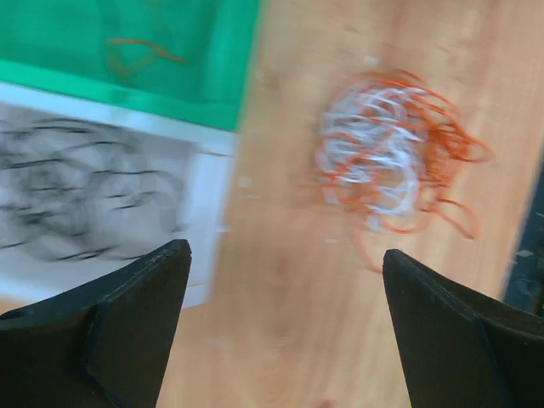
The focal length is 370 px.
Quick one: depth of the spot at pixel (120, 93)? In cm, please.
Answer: 19.5 cm
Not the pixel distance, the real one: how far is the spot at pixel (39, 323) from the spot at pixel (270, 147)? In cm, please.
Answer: 21.9 cm
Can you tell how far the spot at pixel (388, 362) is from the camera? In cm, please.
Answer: 29.1 cm
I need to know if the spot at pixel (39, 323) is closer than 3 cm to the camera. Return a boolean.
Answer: false
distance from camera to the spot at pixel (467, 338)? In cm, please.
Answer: 7.8 cm
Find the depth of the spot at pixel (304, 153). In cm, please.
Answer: 27.2 cm
